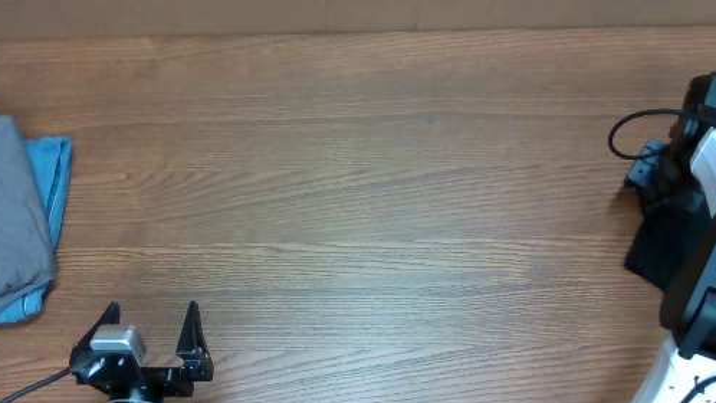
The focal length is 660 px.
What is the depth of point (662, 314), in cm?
61.2
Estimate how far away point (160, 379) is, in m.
0.678
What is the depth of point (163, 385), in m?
0.697
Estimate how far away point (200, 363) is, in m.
0.705
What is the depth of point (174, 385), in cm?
69.5
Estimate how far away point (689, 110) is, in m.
0.805
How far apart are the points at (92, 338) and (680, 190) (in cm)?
75.4
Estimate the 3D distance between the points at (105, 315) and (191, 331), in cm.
11.1
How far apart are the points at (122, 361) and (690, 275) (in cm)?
55.6
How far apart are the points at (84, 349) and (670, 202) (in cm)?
76.8
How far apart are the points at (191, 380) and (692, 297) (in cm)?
50.6
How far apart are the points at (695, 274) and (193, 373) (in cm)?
50.5
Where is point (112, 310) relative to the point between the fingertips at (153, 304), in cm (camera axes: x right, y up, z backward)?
-4.7, -0.7, -0.3
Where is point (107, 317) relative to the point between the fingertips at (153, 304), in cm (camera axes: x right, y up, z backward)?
-5.0, -1.4, 1.0
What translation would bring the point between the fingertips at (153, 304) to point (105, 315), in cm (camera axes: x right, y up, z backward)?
-5.0, -1.2, 1.3
